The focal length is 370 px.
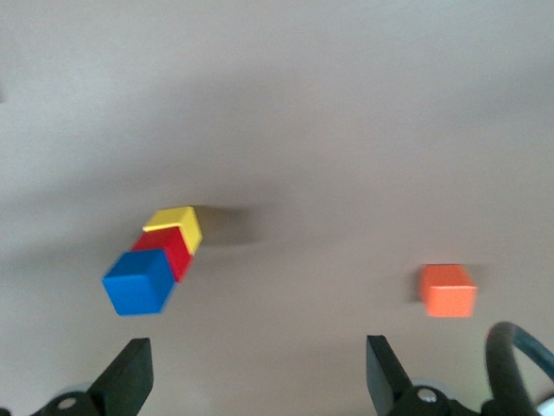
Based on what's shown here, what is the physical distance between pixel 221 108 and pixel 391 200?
0.238 m

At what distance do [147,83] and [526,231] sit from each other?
50.5 centimetres

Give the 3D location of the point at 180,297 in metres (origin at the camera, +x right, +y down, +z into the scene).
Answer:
(-0.148, 0.137, 0.560)

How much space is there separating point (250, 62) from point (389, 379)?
0.366 metres

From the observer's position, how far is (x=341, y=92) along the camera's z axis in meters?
0.409

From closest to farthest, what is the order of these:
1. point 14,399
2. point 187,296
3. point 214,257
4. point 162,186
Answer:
point 162,186 < point 214,257 < point 187,296 < point 14,399

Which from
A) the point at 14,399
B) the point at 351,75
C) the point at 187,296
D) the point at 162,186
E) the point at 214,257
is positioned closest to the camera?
the point at 351,75

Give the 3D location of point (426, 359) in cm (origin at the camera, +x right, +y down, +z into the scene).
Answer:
(23.9, 24.3, 57.5)

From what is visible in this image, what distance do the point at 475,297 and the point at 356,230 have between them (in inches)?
8.13

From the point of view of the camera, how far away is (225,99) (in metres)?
0.423

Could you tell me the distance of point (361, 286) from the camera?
0.523m

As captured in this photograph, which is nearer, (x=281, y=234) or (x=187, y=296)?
(x=281, y=234)

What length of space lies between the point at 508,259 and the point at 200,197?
0.422 m

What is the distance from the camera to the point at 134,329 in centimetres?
59.6

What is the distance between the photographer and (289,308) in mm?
553

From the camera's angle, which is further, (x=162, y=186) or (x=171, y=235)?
(x=162, y=186)

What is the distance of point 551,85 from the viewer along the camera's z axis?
38.6 cm

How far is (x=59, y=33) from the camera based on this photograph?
1.328 feet

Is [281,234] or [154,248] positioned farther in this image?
[281,234]

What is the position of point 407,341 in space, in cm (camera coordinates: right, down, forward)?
(20.3, 20.7, 56.1)

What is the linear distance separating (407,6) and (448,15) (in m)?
0.044

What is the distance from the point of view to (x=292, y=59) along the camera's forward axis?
1.306ft

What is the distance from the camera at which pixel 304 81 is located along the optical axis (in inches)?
16.02
